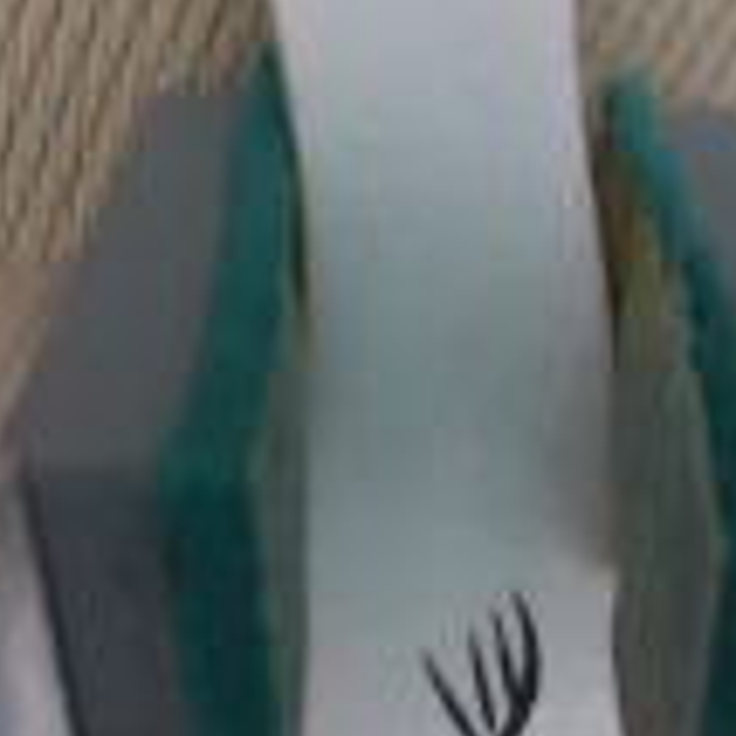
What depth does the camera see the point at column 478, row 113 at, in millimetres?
~69 mm
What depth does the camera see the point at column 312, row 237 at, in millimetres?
~72 mm
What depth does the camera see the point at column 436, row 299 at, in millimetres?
~72 mm
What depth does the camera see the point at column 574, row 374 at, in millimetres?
~73 mm
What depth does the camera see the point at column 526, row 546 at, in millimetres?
~77 mm
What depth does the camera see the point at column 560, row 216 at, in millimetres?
~70 mm
